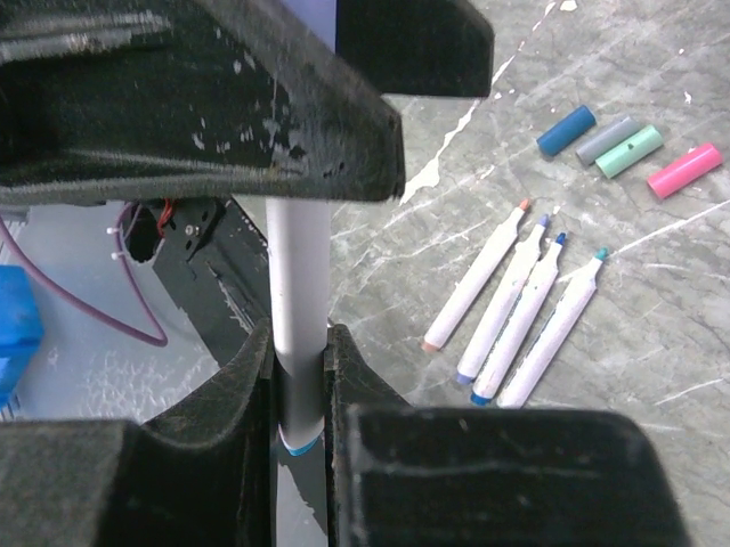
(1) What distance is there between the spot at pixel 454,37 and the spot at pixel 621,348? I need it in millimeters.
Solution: 223 mm.
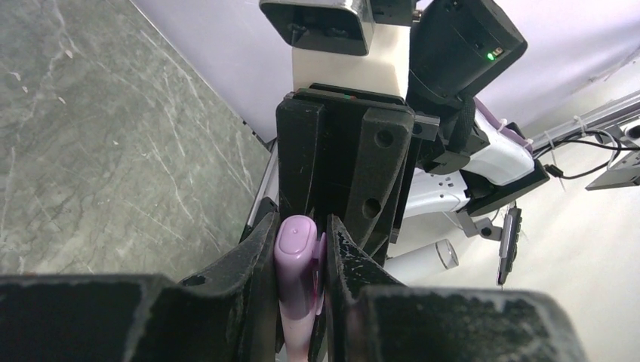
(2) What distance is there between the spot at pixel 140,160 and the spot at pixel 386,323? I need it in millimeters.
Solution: 443 mm.
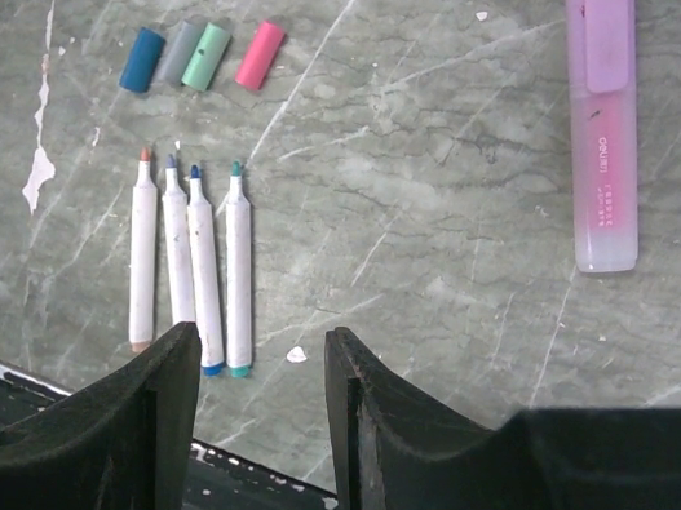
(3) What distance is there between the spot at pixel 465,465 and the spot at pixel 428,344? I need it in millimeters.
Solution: 240 mm.
